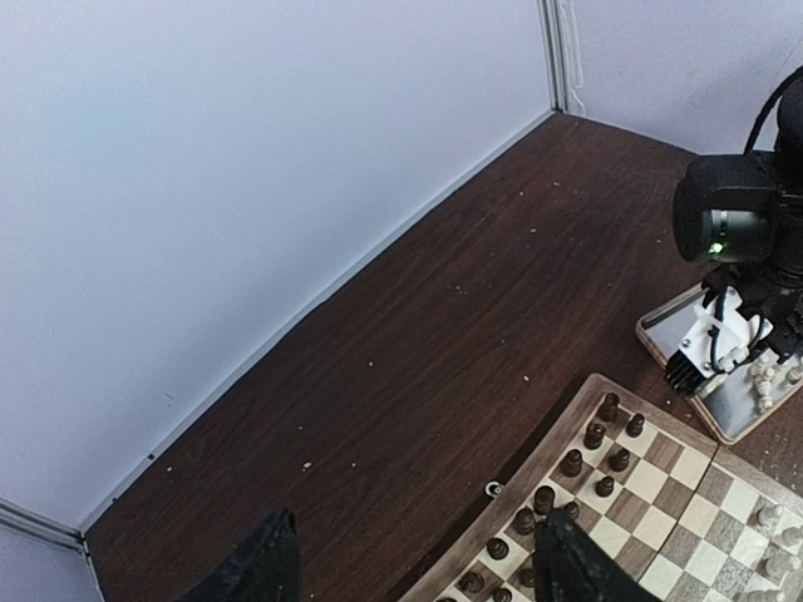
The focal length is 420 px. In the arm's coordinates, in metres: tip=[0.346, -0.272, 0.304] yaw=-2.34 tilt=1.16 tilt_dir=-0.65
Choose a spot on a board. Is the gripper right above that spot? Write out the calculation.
Board: at (675, 523)
Going straight down, the gripper lands at: (504, 588)
Gap right in the image ≈ 0.148 m
Gap up in the image ≈ 0.029 m
Image right, in the arm's axes = (cos(yaw), sin(yaw)) = (cos(-2.34), sin(-2.34)) = (-0.696, -0.718)
Image up, in the arm's axes = (-sin(yaw), cos(yaw)) = (0.718, -0.696)
Move = gap right * image right + gap up * image up = 0.148 * (-0.696, -0.718) + 0.029 * (0.718, -0.696) = (-0.082, -0.126) m
Goal = tip + move = (0.346, -0.272) + (-0.082, -0.126) = (0.264, -0.398) m
Length of the move = sqrt((-0.082)^2 + (-0.126)^2) = 0.150 m
Lined up (within 0.02 m)? 0.150 >= 0.02, so no
